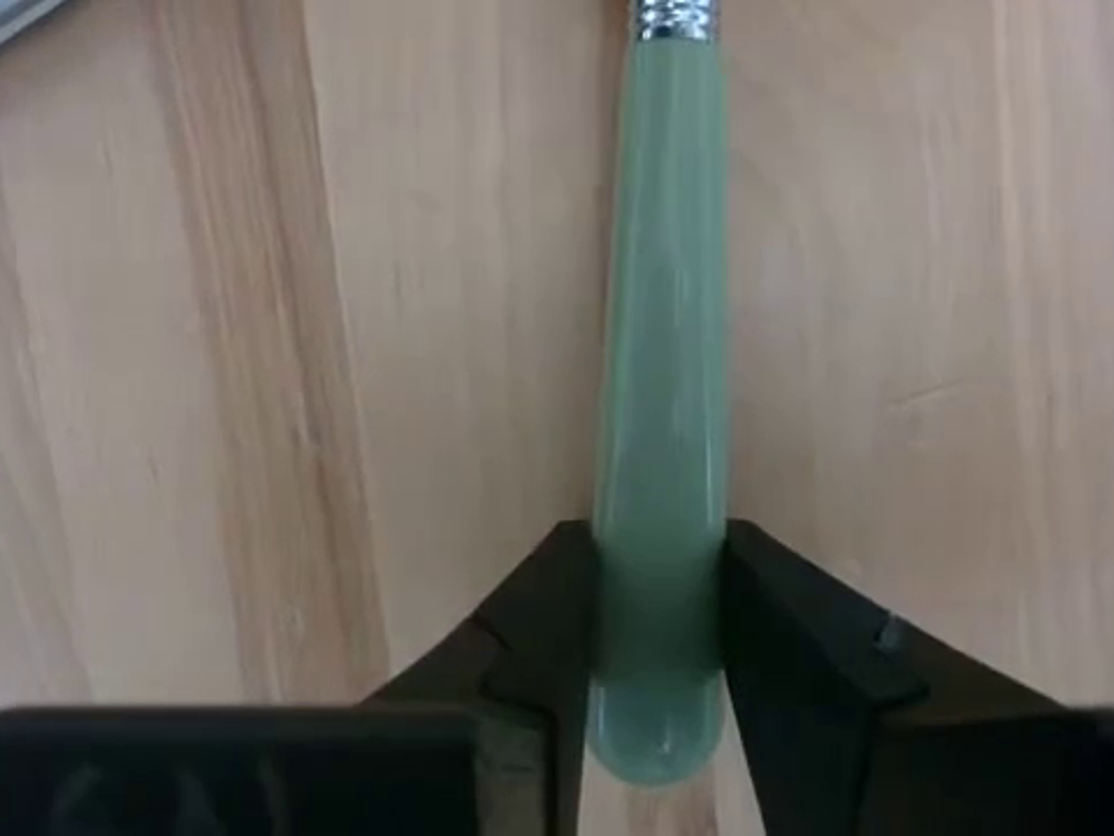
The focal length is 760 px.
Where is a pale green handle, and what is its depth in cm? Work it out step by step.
Position in the image: (662, 421)
Edge pixels: (602, 410), (727, 413)
Size in the image = √((727 − 602)² + (413 − 410)²) = 125 px
Physical size ≈ 1.6 cm
Distance from the camera = focal length × physical size / size in the image = 760 × 1.6 / 125 = 9.7 cm
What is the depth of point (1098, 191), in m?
0.099
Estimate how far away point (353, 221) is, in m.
0.097
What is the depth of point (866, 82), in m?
0.094
